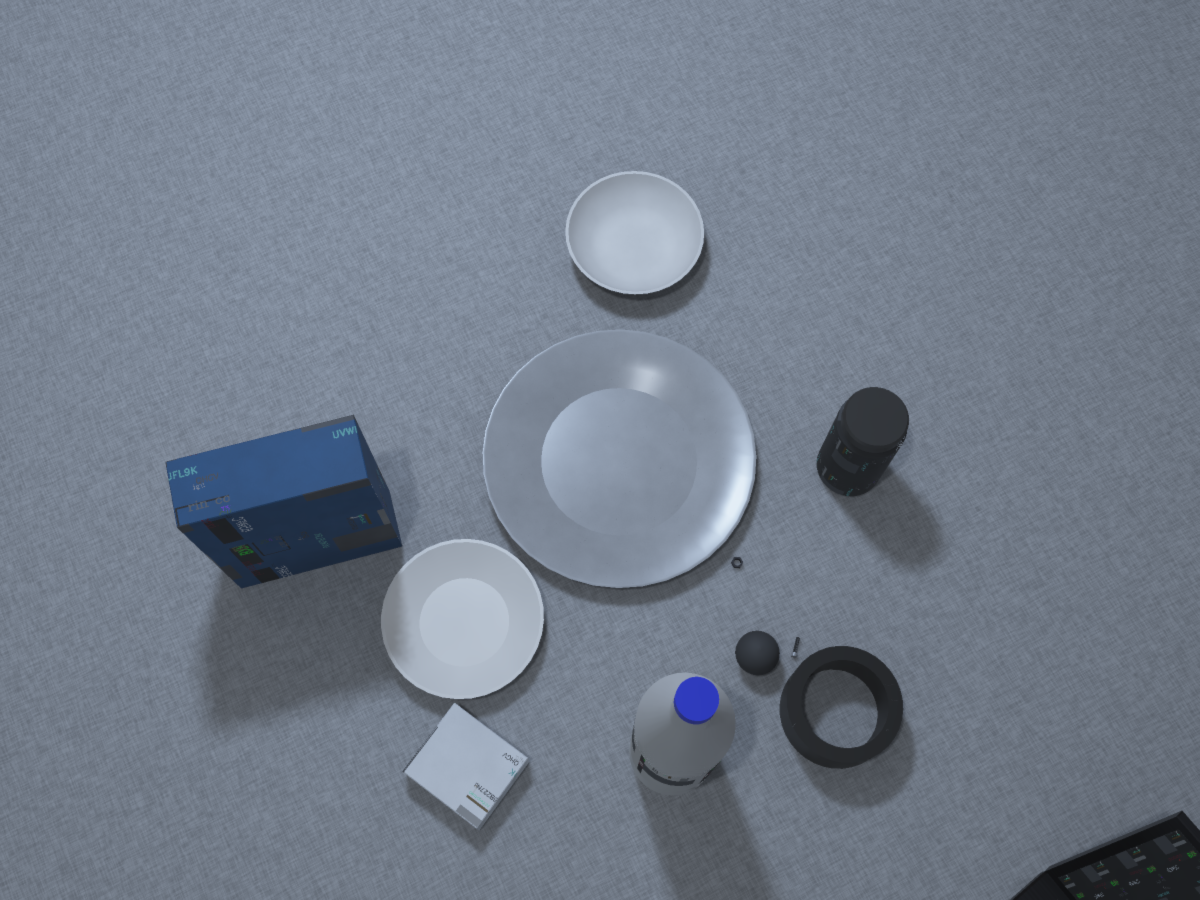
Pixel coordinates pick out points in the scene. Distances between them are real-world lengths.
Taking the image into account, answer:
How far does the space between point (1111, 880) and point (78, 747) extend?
890 millimetres

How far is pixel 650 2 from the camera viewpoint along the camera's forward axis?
1451 millimetres

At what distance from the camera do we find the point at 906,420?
114.3 cm

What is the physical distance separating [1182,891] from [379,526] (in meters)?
0.713

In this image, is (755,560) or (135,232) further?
(135,232)

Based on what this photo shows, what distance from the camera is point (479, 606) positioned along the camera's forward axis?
4.003 feet

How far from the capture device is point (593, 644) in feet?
3.980

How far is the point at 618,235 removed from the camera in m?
1.350

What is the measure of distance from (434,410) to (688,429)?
0.248 m

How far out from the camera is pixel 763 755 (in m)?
1.181

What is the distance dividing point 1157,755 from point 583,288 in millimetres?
692

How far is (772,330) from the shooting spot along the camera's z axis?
132.0 centimetres

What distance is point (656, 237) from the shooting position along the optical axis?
1349 millimetres

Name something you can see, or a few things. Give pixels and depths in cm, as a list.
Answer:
- box (285, 502): 105.0 cm

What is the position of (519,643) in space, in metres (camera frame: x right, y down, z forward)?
(-0.073, 0.176, 1.200)

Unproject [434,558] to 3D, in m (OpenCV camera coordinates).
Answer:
(-0.153, 0.100, 1.221)
